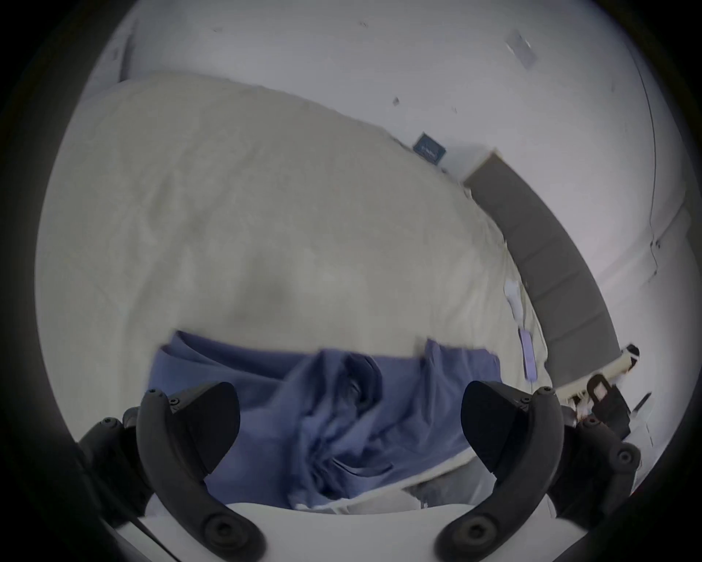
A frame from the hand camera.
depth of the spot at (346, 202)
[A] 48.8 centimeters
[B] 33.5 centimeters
B
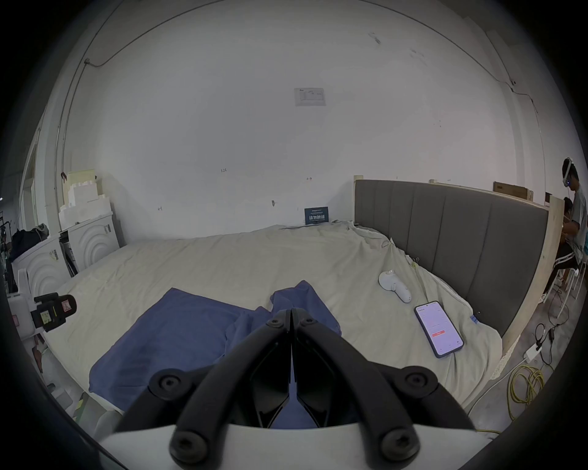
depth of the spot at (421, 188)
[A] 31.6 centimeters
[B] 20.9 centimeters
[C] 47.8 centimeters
C
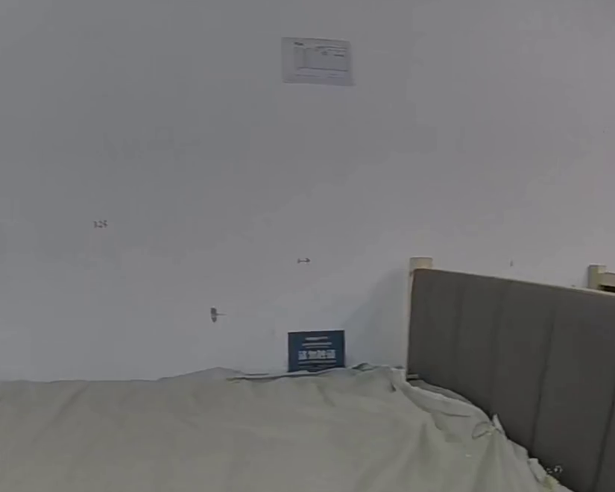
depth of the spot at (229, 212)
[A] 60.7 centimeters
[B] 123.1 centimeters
B
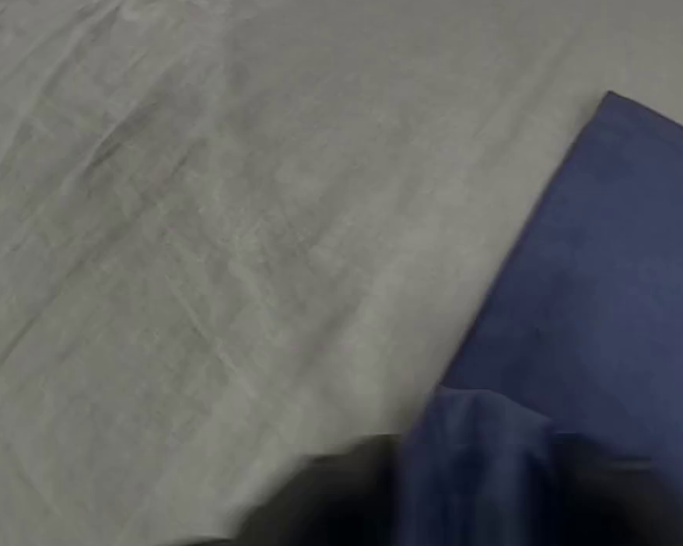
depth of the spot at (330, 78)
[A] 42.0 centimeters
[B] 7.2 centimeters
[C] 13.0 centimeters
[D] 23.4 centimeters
D
